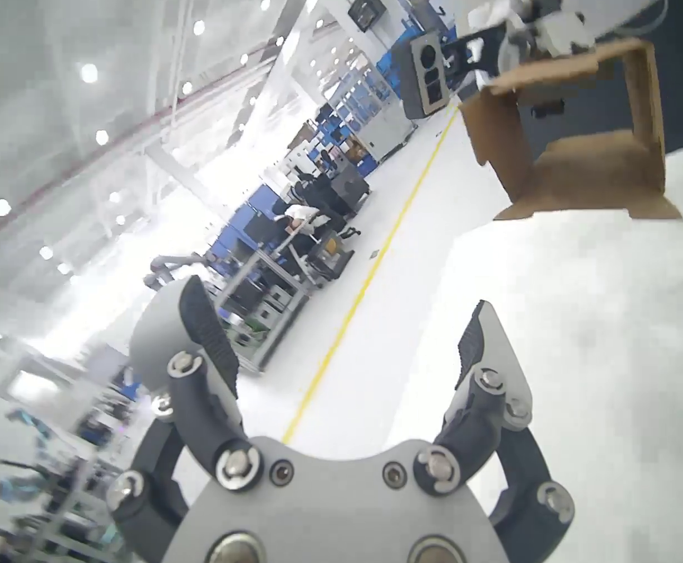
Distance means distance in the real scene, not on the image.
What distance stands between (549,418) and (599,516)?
11.6cm

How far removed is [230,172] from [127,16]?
4734 millimetres

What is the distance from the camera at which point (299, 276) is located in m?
3.666

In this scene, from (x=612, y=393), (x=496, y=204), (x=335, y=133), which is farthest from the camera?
(x=335, y=133)

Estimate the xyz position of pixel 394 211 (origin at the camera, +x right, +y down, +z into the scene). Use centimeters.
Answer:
(66.3, -88.1, 336.1)

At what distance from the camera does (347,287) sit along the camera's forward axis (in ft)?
9.369

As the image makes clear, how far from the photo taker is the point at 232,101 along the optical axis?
31.614 feet

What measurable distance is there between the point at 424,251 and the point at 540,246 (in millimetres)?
1684

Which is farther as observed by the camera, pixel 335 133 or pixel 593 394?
pixel 335 133

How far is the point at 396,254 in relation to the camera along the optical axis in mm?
2515

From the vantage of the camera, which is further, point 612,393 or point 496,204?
point 496,204

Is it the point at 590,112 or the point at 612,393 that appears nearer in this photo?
the point at 612,393

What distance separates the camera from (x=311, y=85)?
9106 mm

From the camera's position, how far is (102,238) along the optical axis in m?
8.978

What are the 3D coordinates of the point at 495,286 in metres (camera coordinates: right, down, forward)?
(0.316, 0.010, 0.545)

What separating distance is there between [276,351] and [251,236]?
1478mm

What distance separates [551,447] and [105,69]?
452.10 inches

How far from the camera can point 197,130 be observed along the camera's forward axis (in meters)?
9.425

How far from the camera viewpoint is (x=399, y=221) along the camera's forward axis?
2998mm

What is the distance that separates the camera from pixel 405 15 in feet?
18.700

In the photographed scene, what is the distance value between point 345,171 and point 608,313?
15.913ft

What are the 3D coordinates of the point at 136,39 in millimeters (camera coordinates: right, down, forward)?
(-5779, -6843, 6884)

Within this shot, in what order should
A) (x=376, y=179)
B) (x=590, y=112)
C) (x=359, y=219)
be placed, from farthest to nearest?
(x=376, y=179) → (x=359, y=219) → (x=590, y=112)
